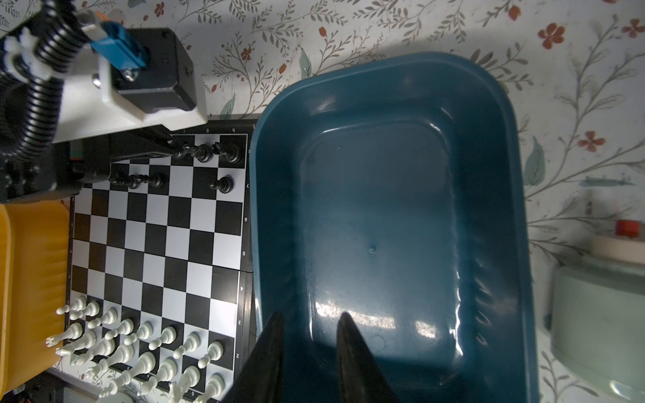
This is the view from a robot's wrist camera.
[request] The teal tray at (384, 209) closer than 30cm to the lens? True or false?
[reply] True.
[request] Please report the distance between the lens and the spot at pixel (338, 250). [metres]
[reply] Around 0.211m.
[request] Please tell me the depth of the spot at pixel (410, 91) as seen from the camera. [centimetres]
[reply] Around 16.4cm.
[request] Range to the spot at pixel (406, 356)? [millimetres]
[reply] Around 194mm.
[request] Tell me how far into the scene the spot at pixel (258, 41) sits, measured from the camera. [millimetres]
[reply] Around 240mm.
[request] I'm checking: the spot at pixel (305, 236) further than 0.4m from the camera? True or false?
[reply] False.
